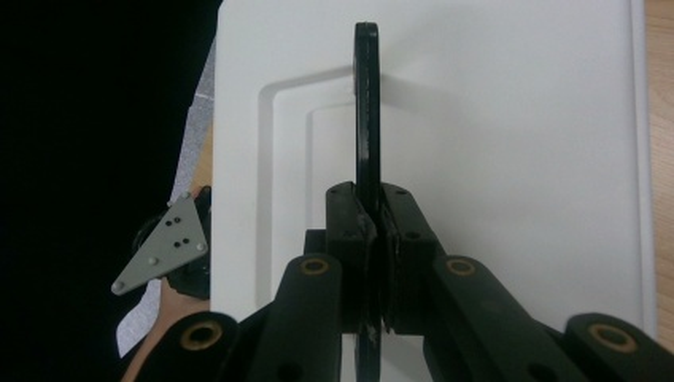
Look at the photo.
Say how far pixel x=663, y=247 is from pixel x=154, y=272. In inches, please. No need to be exact.
14
For this image, determine the depth of pixel x=183, y=223. In inches, please. No need to be exact.
11
What depth would a depth sensor at the camera report for pixel x=158, y=233? In inches, please. No need to be exact.
11
I need to know: is pixel x=663, y=247 over 14 inches from the camera?
no
Give me the range from the camera to pixel x=154, y=272. In inches, please. No need to be exact.
10
